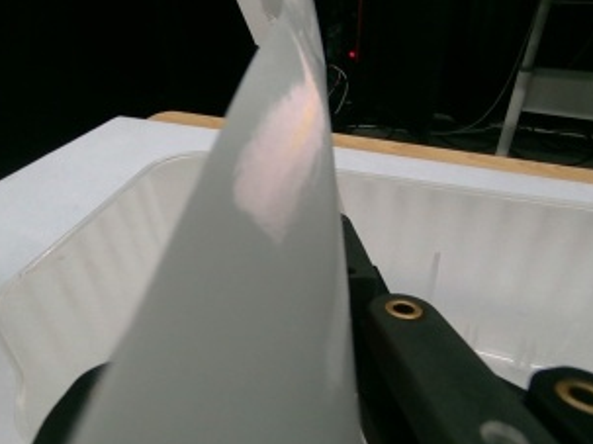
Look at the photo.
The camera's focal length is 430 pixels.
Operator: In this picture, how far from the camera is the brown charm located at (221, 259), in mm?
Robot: Not in this picture.
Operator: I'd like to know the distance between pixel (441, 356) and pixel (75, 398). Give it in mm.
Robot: 50
